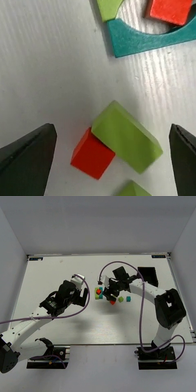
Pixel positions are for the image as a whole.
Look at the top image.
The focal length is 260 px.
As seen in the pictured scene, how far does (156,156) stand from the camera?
0.19 meters

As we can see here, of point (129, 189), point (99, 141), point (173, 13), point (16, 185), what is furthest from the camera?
point (129, 189)

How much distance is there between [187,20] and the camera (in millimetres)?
173

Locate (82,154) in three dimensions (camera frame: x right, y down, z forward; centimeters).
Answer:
(-1.1, 4.0, 18.8)

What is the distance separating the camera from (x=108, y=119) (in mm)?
183

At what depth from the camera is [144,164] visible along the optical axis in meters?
0.19

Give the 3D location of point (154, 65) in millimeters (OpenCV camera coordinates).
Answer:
(43, -25, 198)

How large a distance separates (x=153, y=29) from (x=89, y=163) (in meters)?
0.11

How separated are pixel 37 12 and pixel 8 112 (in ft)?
0.26

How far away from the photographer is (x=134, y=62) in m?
0.20

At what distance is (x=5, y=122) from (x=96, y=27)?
0.332 feet

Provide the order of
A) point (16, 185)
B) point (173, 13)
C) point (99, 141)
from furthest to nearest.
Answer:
point (99, 141), point (173, 13), point (16, 185)

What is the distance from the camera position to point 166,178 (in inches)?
8.54

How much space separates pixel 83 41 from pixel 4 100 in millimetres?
75

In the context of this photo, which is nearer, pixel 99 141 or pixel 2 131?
pixel 99 141

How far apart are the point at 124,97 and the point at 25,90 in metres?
0.08

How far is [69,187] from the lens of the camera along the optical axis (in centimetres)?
22.0

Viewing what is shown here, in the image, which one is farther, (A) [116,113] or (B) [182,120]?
(B) [182,120]

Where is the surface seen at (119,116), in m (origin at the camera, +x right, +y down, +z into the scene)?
(0.015, 0.013, 0.182)

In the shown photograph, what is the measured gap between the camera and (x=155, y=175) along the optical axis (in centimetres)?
21.6

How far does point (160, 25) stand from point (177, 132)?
0.10 meters

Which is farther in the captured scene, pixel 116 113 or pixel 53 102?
pixel 53 102

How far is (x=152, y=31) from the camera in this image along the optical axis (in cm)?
19.3
